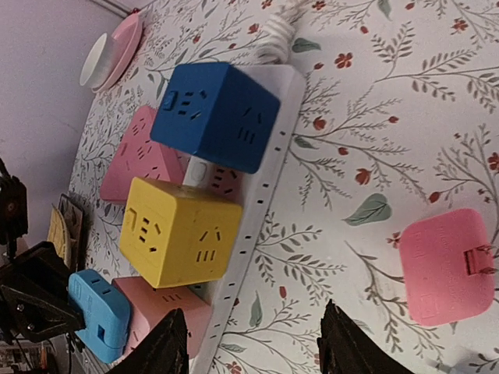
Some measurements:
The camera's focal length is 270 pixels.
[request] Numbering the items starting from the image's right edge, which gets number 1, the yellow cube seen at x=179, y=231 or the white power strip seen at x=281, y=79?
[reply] The white power strip
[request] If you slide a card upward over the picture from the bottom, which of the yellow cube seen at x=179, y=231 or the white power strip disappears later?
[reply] The white power strip
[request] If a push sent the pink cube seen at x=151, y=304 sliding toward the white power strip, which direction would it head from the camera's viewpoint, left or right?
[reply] Right
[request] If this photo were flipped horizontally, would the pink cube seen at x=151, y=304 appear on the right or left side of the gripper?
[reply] Right
